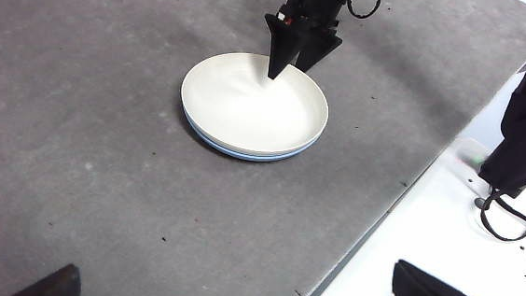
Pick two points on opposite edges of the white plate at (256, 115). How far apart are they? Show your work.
True size ~ 20.0 cm
Opposite edges: (185, 79), (322, 130)
Size in the image = sqrt((322 - 185)**2 + (130 - 79)**2) = 146 px
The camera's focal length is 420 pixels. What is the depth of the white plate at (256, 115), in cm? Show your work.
Distance = focal length * true size / size in the image = 420 * 20.0 / 146 = 57.5 cm
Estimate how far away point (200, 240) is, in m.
0.479
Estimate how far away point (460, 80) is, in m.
0.712
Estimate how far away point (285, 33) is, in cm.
56.0
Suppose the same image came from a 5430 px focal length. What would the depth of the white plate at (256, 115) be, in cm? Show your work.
Distance = focal length * true size / size in the image = 5430 * 20.0 / 146 = 743.8 cm
